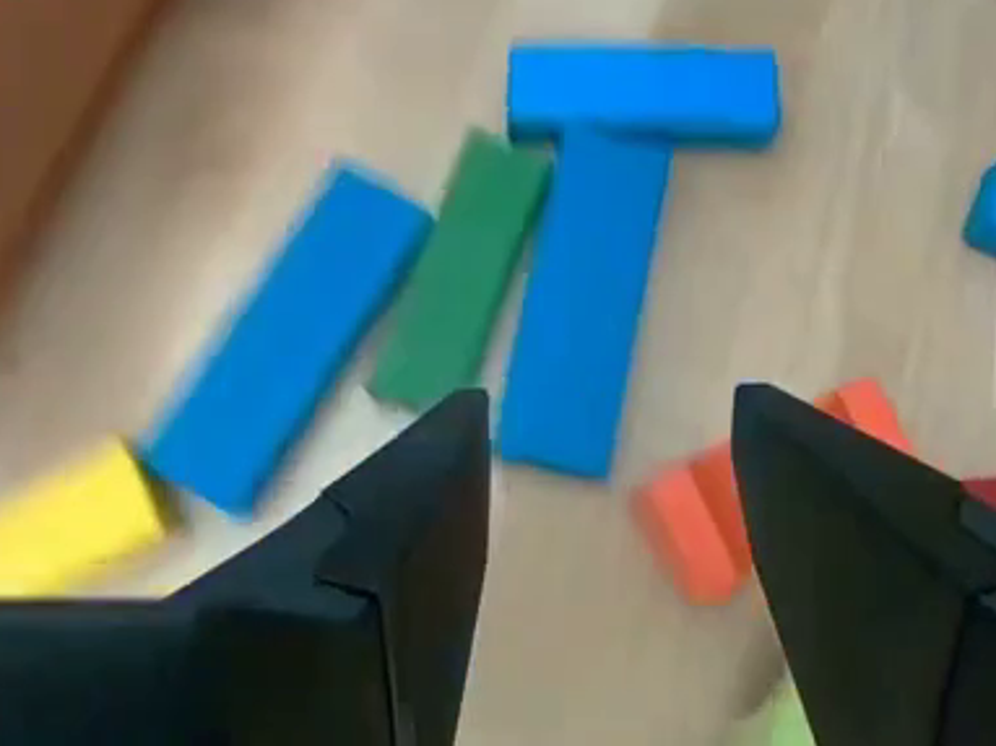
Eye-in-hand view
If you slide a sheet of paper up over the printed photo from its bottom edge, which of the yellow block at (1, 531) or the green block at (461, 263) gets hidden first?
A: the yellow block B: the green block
A
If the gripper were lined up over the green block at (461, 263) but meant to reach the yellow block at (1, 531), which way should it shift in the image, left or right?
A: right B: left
B
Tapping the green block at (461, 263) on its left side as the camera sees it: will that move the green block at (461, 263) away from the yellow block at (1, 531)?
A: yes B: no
A
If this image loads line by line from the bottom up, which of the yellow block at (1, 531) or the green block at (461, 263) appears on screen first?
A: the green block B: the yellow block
B
